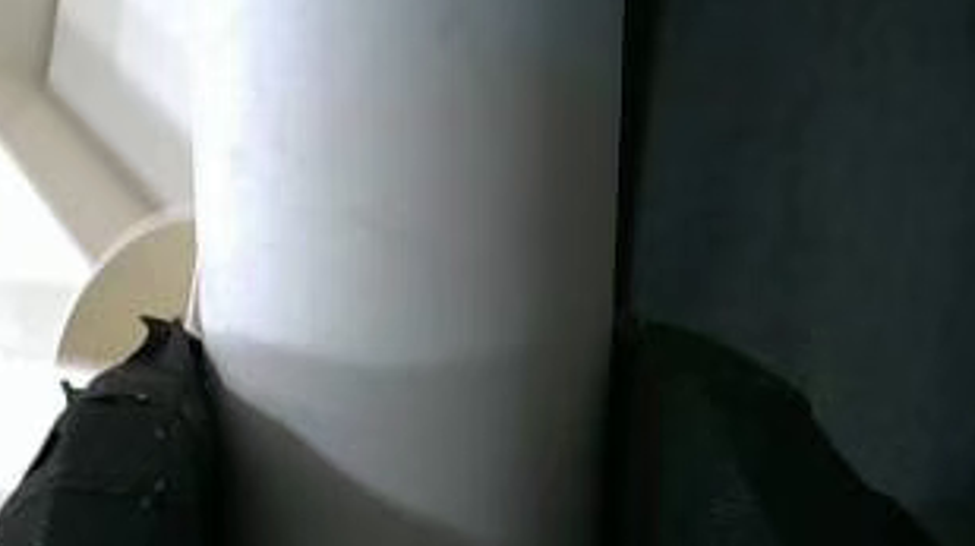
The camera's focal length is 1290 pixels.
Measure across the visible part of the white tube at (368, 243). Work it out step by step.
Actual size: about 2.7 cm
Edges: (203, 243), (613, 243)
Apparent size = 613 - 203 = 410 px
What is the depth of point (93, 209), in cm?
24.9
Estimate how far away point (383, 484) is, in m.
0.08
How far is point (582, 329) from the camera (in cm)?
8.4
